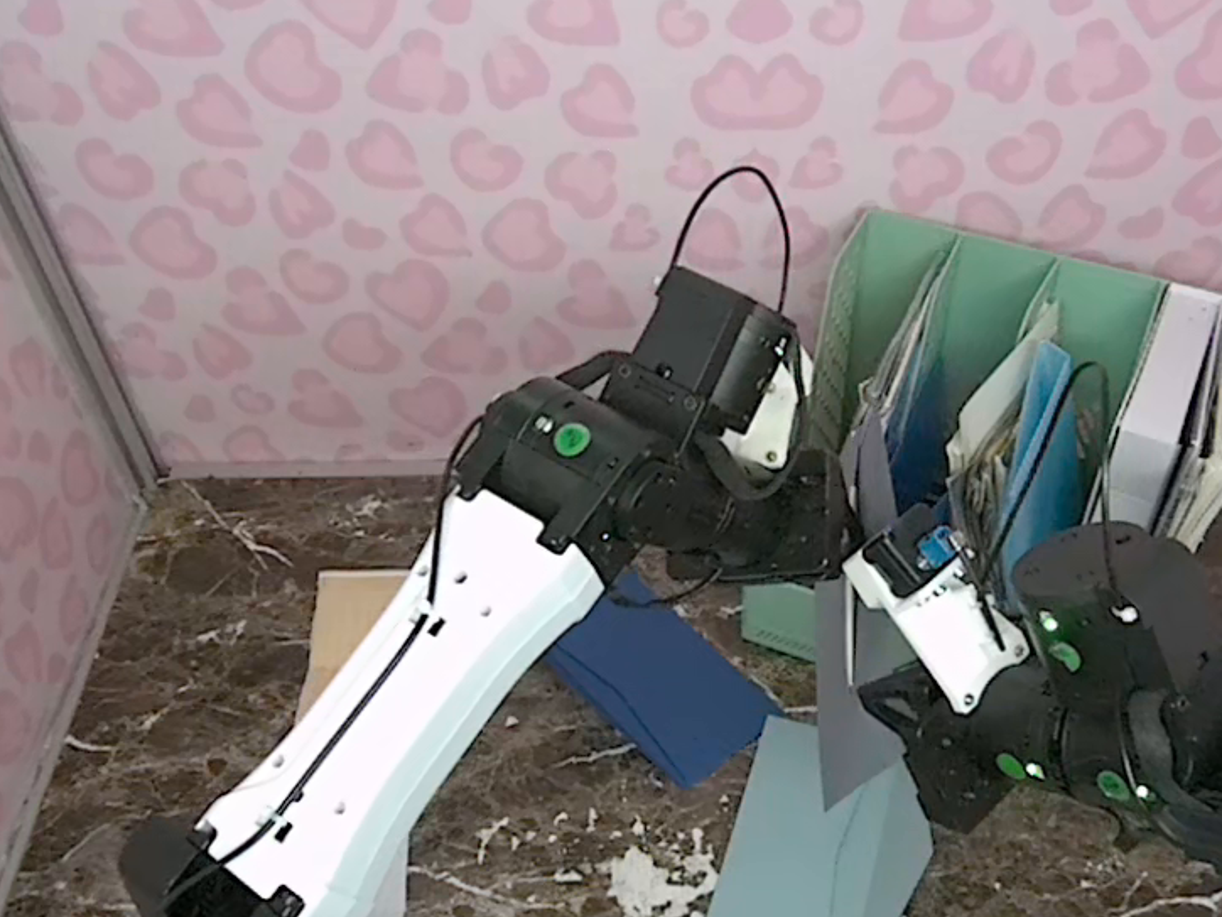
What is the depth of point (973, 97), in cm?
99.5
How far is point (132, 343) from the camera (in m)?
1.161
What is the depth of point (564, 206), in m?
1.065
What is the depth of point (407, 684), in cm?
49.5
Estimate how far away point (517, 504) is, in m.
0.514
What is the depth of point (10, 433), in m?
1.062
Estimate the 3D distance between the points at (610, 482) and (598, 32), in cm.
57.9
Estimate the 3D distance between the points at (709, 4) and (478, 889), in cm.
68.3
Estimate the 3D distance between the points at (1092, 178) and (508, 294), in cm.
50.8
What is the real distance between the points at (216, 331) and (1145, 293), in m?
0.804
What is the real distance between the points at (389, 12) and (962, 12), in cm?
42.7
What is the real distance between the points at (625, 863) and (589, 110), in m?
0.589
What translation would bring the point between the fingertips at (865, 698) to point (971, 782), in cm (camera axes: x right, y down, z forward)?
3.8, 3.1, -9.1
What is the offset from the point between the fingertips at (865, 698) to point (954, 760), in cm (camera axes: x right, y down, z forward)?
2.8, 2.0, -9.8
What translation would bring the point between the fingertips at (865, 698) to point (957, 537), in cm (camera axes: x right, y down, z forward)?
2.2, -8.5, -13.2
